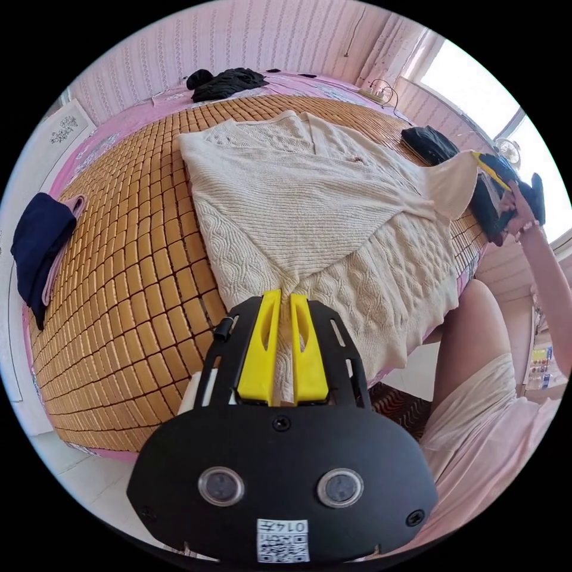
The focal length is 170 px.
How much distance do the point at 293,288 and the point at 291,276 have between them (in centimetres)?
1.4

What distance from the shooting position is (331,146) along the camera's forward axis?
0.897ft

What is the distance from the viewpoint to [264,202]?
19.6 centimetres

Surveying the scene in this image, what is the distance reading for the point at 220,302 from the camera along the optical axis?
0.569 feet

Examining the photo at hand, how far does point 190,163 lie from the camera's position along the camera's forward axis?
0.595ft

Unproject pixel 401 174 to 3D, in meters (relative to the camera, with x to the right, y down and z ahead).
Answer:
(0.260, -0.271, 0.279)

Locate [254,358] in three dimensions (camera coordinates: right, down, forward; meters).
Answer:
(-0.016, 0.031, 0.073)

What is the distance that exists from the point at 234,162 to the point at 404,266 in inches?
12.15

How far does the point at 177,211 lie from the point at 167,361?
0.648ft

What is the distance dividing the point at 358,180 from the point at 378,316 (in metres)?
0.217

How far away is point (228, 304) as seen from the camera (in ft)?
0.533

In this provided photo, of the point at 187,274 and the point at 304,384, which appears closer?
the point at 304,384

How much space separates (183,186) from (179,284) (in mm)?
165

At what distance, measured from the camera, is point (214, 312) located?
17.1cm

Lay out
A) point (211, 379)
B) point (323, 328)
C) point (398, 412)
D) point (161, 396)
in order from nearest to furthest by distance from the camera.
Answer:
point (211, 379), point (323, 328), point (161, 396), point (398, 412)

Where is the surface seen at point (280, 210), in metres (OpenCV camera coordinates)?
(-0.011, -0.102, 0.196)

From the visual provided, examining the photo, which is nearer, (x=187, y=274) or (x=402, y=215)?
(x=187, y=274)

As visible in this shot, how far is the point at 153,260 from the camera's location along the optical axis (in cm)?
17.1

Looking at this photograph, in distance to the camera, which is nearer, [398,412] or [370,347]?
[370,347]

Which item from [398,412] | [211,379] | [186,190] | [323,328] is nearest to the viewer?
[211,379]

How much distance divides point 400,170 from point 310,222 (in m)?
0.326

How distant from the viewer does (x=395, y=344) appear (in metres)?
0.181

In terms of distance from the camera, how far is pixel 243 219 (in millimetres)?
185
